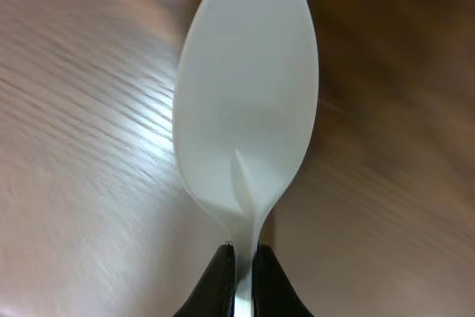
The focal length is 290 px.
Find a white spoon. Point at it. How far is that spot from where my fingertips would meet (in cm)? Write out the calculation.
Where the fingertips would meet: at (238, 260), depth ~ 9.5 cm
White spoon: at (247, 92), depth ~ 8.1 cm
Ahead = object depth - fingertip depth = 8.1 - 9.5 = -1.4 cm
Right of the fingertips ~ 0.3 cm
Down from the fingertips ~ -5.2 cm
Straight-line distance = sqrt(ahead**2 + right**2 + down**2) = sqrt((-1.4)**2 + 0.3**2 + (-5.2)**2) = 5.4 cm
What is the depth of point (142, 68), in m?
0.08
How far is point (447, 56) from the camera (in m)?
0.08
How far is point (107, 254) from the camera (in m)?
0.13
